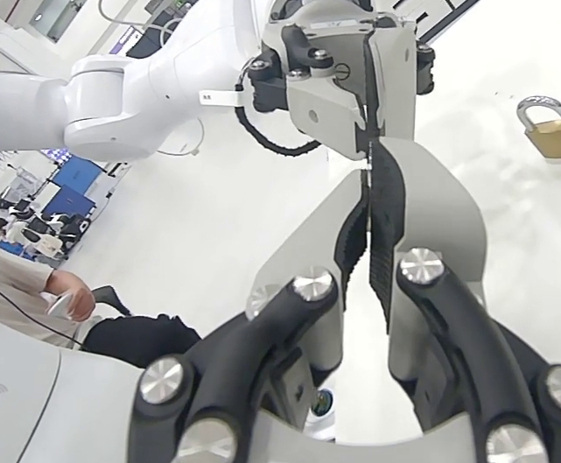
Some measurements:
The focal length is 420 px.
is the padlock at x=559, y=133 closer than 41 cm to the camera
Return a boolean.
True
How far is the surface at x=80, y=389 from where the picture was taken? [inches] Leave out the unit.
16.9
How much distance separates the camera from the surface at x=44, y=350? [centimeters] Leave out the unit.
44.6
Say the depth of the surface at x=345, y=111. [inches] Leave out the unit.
6.1
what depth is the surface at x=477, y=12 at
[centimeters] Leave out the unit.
47.7
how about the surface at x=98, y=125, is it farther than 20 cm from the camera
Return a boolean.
True
